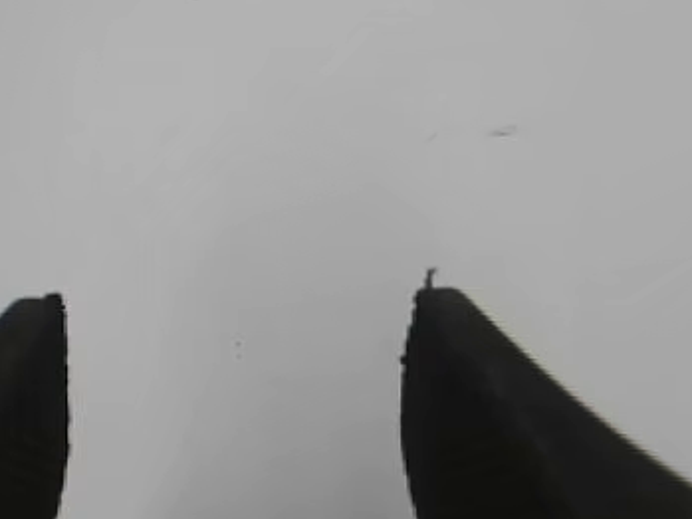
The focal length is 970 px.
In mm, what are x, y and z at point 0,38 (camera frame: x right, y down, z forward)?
(-142, -91, 384)

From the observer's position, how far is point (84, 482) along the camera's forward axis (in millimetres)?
306

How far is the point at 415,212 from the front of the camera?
0.365 meters

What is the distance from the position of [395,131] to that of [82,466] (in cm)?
17.1

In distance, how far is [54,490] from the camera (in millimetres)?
112

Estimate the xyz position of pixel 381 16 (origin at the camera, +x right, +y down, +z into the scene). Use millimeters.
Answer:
(15, -103, 409)

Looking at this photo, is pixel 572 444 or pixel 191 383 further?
pixel 191 383

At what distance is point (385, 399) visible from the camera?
1.082ft

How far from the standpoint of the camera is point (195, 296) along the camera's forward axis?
34.0 cm

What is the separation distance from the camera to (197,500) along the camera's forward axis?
0.308m

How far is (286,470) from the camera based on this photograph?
0.315m

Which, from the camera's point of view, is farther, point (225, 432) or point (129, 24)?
point (129, 24)

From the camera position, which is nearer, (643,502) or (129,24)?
(643,502)

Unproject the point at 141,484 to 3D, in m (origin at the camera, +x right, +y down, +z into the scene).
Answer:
(-0.064, 0.070, 0.308)

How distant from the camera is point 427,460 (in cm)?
11.5

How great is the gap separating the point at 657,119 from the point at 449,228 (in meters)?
0.102

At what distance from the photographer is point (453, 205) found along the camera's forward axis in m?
0.369

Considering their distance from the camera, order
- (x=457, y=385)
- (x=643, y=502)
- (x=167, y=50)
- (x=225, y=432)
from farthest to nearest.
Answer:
(x=167, y=50) → (x=225, y=432) → (x=457, y=385) → (x=643, y=502)

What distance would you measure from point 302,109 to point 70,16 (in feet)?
0.351

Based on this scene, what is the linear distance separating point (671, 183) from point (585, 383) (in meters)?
0.093

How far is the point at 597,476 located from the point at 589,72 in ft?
1.133

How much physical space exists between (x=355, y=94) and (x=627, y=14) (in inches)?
5.00

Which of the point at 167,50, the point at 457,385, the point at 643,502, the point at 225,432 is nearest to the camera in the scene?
the point at 643,502
